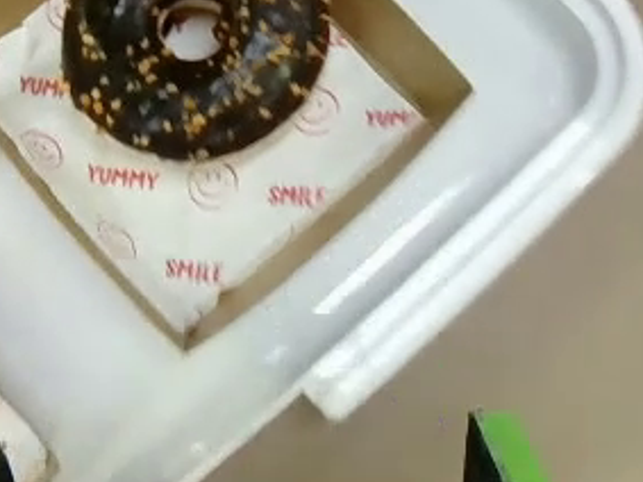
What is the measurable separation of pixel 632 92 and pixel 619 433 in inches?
4.94

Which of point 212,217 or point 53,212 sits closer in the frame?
point 53,212

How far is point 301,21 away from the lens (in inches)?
10.21

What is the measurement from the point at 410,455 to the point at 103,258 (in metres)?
0.129

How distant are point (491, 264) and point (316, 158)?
73 mm

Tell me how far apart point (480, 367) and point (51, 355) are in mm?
155

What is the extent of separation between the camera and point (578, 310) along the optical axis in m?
0.297

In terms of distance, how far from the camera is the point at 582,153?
27.6cm

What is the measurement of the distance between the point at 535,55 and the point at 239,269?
134mm

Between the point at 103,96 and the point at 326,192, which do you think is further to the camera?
the point at 326,192

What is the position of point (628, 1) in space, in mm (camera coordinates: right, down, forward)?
(126, -94, 308)

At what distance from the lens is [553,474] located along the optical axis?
29.2 cm

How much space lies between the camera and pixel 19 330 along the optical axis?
0.925 feet

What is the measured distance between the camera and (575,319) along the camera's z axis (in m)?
0.297

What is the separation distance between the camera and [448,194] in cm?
28.8

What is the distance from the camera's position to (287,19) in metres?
0.257

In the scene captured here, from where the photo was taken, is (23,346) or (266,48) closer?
(266,48)

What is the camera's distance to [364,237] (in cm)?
28.6

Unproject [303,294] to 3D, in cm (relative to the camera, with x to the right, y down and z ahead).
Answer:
(-0.6, 1.8, 28.3)

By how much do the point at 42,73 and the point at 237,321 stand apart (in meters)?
0.117

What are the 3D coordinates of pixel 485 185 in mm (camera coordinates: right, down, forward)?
(58, -19, 286)
